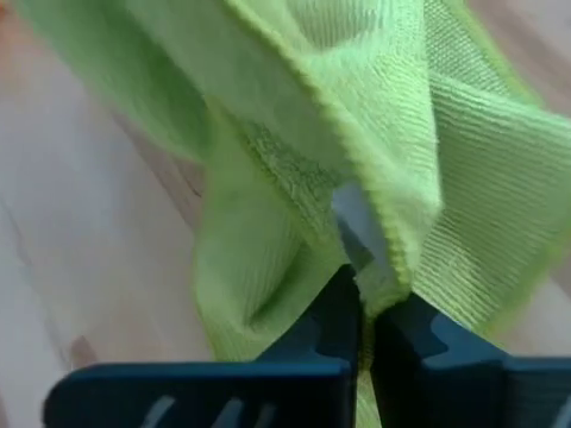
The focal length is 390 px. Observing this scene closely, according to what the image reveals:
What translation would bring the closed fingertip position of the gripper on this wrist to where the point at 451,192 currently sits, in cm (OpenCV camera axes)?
(3.6, -2.6, 1.9)

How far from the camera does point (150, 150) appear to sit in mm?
189

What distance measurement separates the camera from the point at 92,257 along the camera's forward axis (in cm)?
19.0

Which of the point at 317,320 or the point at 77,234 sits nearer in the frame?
the point at 317,320

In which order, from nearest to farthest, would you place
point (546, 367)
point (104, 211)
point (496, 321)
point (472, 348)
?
point (546, 367)
point (472, 348)
point (496, 321)
point (104, 211)

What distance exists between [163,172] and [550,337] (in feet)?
0.55

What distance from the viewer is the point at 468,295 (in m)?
0.12

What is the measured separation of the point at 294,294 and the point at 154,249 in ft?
0.25

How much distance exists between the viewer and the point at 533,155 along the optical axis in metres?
0.11

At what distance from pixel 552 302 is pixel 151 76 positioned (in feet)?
0.53

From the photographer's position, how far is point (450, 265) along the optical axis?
12.3 cm

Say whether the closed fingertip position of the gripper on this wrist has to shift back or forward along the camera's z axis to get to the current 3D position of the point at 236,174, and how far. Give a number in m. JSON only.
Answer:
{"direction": "forward", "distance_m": 0.035}

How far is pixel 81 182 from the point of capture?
0.20m

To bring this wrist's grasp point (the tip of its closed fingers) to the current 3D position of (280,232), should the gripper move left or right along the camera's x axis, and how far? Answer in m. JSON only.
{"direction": "left", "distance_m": 0.023}

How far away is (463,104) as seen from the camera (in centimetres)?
12.4

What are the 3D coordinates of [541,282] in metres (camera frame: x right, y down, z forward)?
(0.083, 0.022, 0.116)

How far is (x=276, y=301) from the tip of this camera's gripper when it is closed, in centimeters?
4.0

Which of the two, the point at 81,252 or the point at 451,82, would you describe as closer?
the point at 451,82

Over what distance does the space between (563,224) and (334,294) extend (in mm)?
83

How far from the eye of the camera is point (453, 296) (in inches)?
4.72

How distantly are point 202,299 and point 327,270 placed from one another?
5.4cm

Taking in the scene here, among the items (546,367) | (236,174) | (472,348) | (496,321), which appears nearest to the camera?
(546,367)

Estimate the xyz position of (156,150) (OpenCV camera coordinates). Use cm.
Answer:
(-6.0, -3.0, 18.8)

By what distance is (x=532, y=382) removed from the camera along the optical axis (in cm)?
3.2

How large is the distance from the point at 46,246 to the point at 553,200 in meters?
0.22

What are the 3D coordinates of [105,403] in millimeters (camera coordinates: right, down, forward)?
(-17, 18, 37)

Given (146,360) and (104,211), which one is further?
(104,211)
